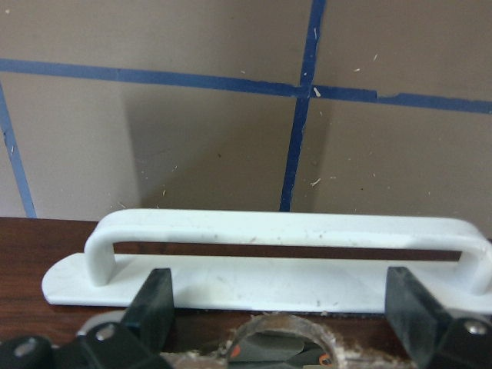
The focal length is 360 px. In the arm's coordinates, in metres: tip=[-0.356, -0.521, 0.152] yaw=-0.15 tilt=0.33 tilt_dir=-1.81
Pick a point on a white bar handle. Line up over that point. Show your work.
White bar handle: at (284, 231)
Spot straight below the gripper: (274, 136)
Gap right in the image ≈ 0.002 m
Gap up in the image ≈ 0.025 m (measured parallel to the ground, though from here the point appears below the landing spot)
Image right, in the arm's axes = (cos(yaw), sin(yaw)) = (cos(-0.15), sin(-0.15)) = (0.989, -0.149)
Image up, in the arm's axes = (-sin(yaw), cos(yaw)) = (0.149, 0.989)
Move = gap right · image right + gap up · image up = 0.002 · (0.989, -0.149) + 0.025 · (0.149, 0.989) = (0.006, 0.024) m
New position = tip + move = (-0.356, -0.521) + (0.006, 0.024) = (-0.350, -0.497) m
Distance to move = √(0.006² + 0.024²) = 0.025 m
Lined up already (within 0.02 m)? 0.025 ≥ 0.02, so no
